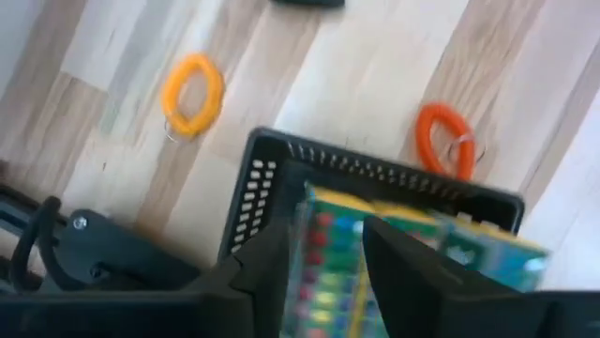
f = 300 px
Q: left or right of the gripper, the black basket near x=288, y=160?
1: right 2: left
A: 2
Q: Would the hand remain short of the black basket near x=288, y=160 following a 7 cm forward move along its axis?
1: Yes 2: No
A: 1
